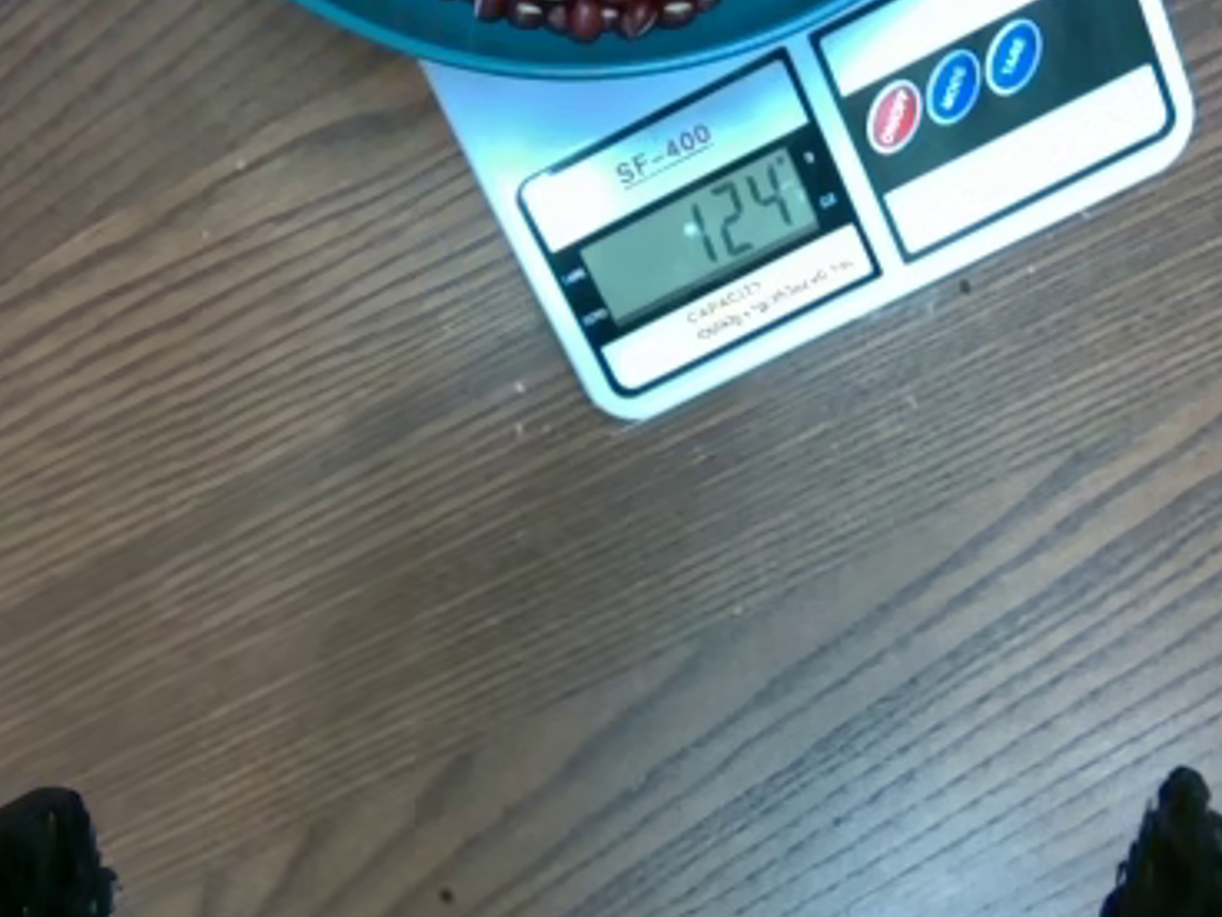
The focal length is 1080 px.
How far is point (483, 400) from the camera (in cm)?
27.6
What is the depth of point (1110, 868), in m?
0.293
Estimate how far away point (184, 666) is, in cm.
29.1
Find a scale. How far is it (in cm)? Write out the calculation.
Position in the image: (742, 197)
Endpoints: (516, 248), (1169, 34)
Apparent span = sqrt((1169 - 516)^2 + (248 - 34)^2) = 687 px
Physical span: about 15.4 cm
Depth = focal length * physical span / apparent span = 1080 * 15.4 / 687 = 24.2 cm
